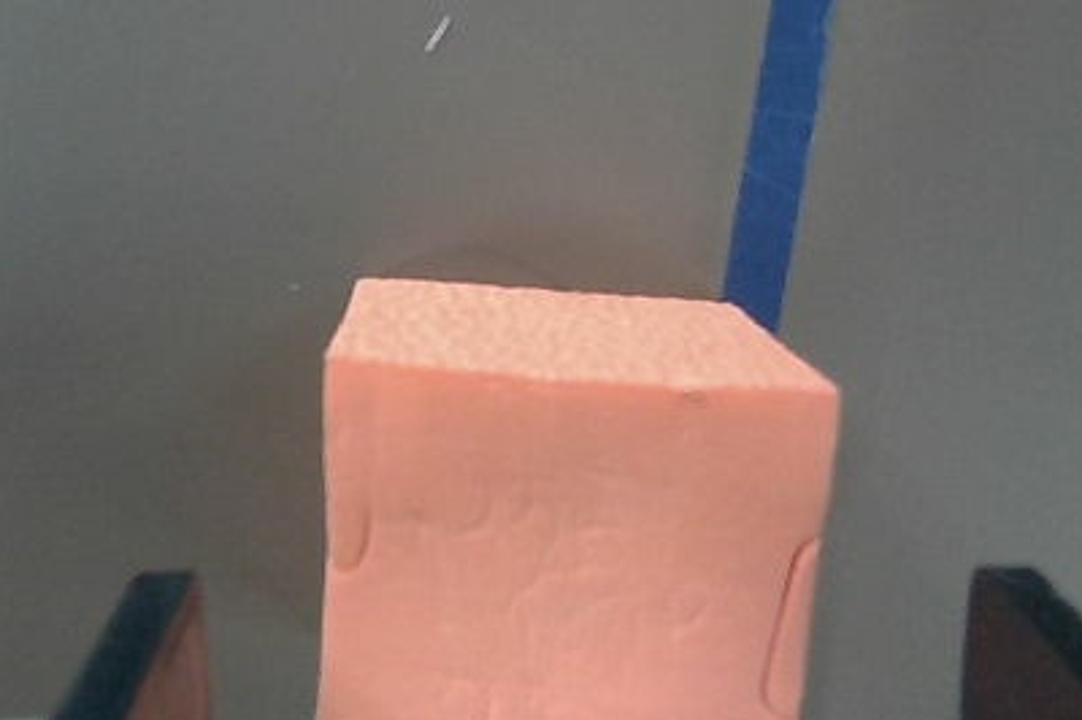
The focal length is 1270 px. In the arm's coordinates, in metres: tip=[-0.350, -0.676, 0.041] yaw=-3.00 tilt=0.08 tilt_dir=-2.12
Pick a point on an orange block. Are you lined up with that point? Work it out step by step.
Orange block: at (580, 480)
Going straight down, the gripper lands at: (581, 606)
Gap right in the picture ≈ -0.001 m
Gap up in the picture ≈ 0.020 m
Picture right, in the arm's axes = (cos(yaw), sin(yaw)) = (cos(-3.00), sin(-3.00)) = (-0.990, -0.141)
Picture up, in the arm's axes = (-sin(yaw), cos(yaw)) = (0.141, -0.990)
Move = gap right × picture right + gap up × picture up = -0.001 × (-0.990, -0.141) + 0.020 × (0.141, -0.990) = (0.004, -0.020) m
Goal = tip + move = (-0.350, -0.676) + (0.004, -0.020) = (-0.346, -0.696) m
Length of the move = √(0.004² + (-0.020)²) = 0.02040 m
Lined up (within 0.02 m)? 0.02040 ≥ 0.02, so no
